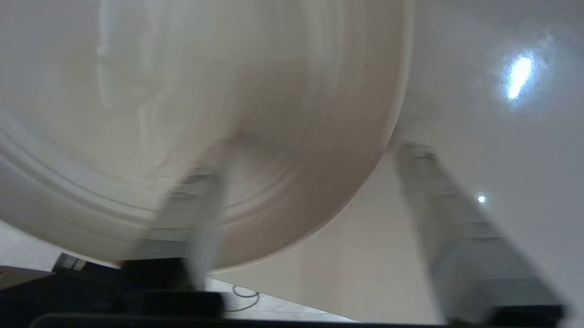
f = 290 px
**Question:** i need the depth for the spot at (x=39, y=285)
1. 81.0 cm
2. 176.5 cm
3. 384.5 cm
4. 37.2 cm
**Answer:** 4

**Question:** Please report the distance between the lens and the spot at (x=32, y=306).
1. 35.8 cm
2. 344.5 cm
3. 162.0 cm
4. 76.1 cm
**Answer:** 1

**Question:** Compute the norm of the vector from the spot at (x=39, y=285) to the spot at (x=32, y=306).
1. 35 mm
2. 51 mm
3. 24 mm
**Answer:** 3

